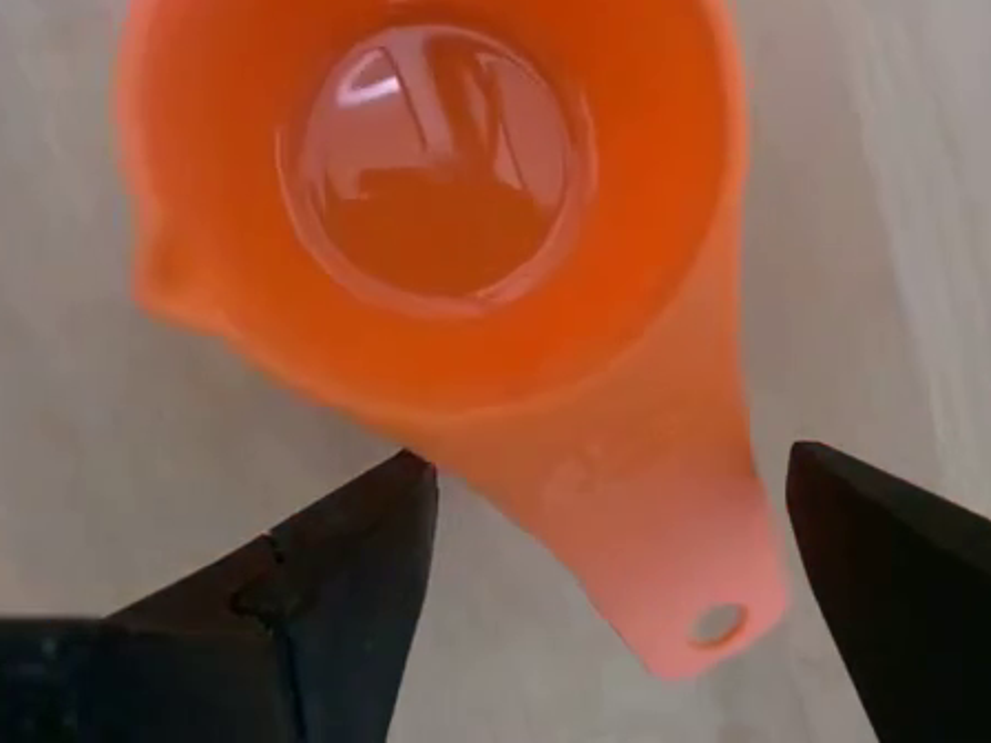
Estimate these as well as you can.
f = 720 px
[INFO] the orange cup at x=432, y=122 offset left or right of the jaws: Left by 0.029 m.
[INFO] the orange cup at x=432, y=122 along-axis distance ahead of gripper: 0.032 m.
[INFO] fingers-to-orange cup at x=432, y=122 vertical offset, tool frame: Up by 0.049 m.
